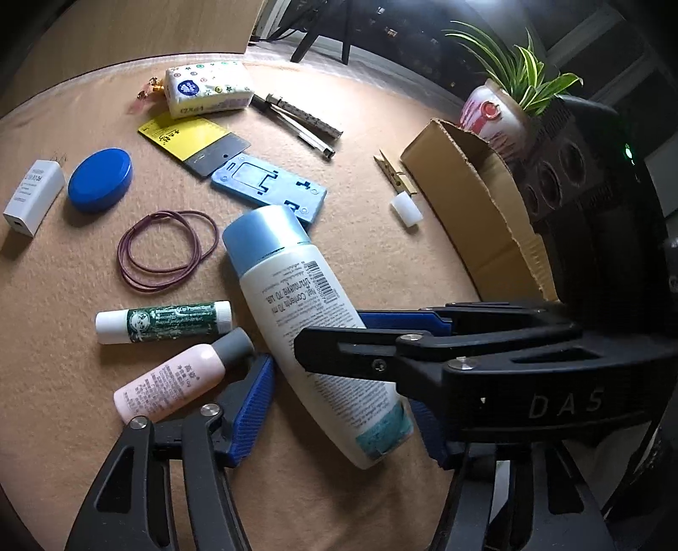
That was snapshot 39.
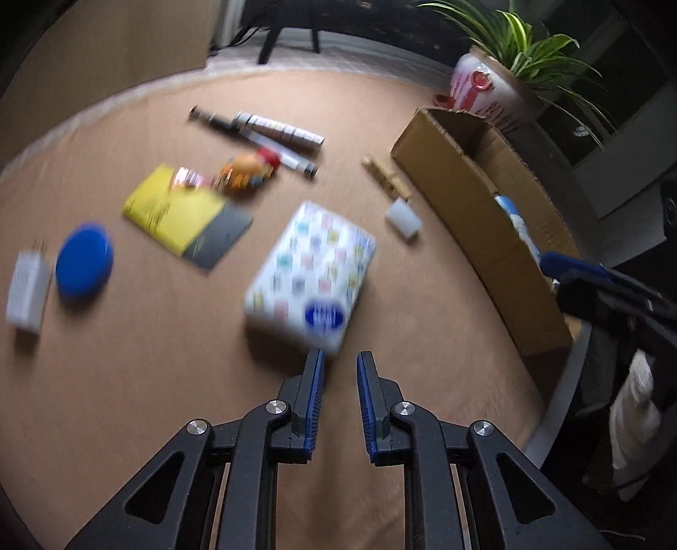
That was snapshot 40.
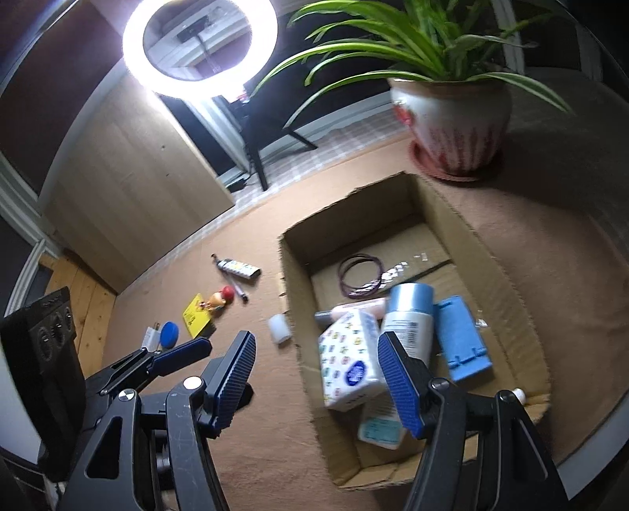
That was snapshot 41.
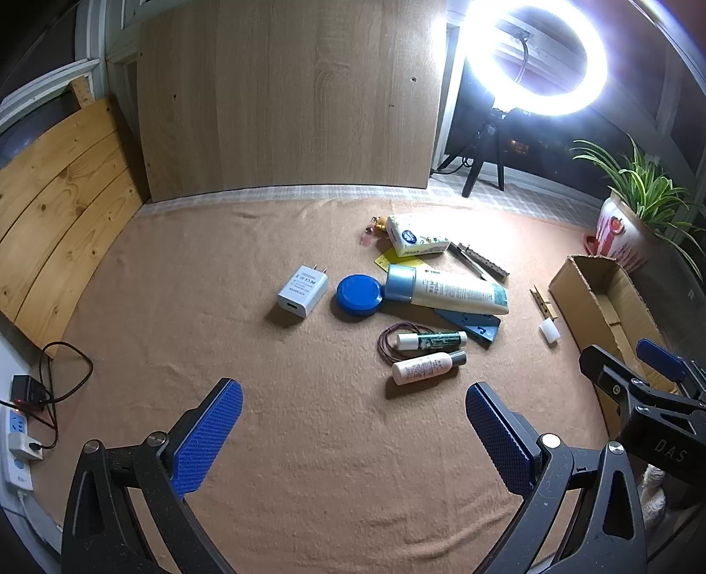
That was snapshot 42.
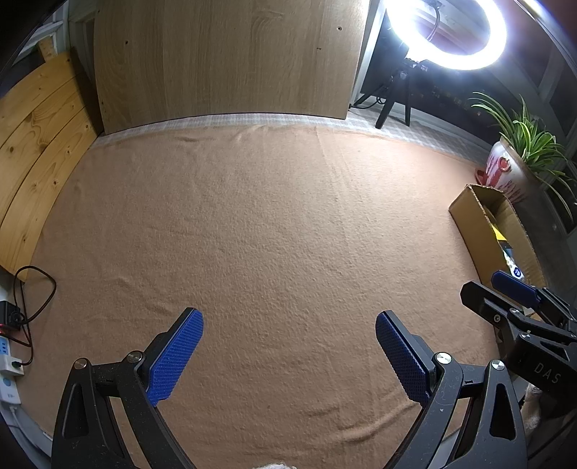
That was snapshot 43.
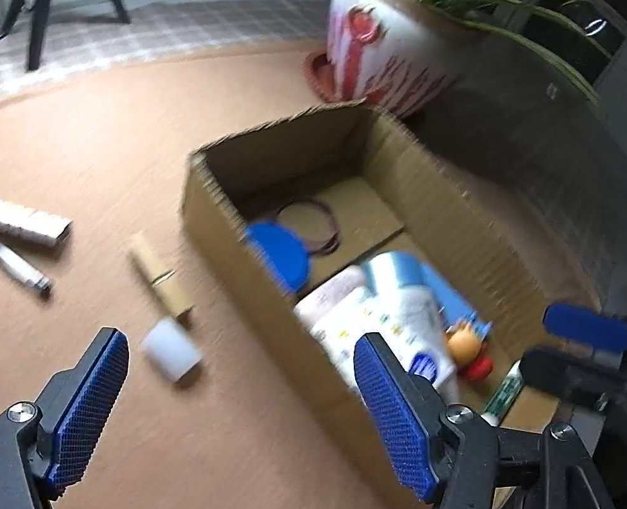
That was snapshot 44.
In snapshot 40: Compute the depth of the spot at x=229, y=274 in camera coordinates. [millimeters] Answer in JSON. {"result_mm": 148}
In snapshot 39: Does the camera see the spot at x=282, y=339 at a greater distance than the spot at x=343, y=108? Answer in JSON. {"result": false}
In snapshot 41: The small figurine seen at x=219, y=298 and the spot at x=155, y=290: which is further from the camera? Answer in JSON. {"result": "spot at x=155, y=290"}
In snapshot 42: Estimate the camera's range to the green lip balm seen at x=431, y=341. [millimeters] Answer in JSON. {"result_mm": 250}
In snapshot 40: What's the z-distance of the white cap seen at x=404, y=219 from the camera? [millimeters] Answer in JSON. {"result_mm": 198}
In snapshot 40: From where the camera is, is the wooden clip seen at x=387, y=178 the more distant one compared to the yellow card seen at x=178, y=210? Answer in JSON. {"result": true}
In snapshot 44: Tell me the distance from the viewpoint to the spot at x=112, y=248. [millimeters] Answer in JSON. {"result_mm": 218}
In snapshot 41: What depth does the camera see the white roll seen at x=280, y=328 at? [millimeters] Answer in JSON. {"result_mm": 270}
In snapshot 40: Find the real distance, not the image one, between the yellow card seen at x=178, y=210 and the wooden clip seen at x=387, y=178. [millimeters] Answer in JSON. {"result_mm": 170}
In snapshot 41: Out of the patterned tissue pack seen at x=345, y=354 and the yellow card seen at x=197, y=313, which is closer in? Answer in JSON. {"result": "patterned tissue pack"}
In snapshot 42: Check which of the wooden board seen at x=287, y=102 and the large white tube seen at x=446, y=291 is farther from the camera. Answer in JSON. {"result": "wooden board"}
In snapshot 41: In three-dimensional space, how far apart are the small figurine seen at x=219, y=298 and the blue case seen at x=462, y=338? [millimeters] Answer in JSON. {"result_mm": 314}
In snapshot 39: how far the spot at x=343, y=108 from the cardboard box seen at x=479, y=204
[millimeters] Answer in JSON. {"result_mm": 196}
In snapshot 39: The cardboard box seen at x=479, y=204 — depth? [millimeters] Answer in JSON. {"result_mm": 202}
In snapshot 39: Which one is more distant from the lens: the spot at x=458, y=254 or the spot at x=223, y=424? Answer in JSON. {"result": "spot at x=458, y=254"}
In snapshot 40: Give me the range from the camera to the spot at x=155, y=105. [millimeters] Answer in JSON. {"result_mm": 170}
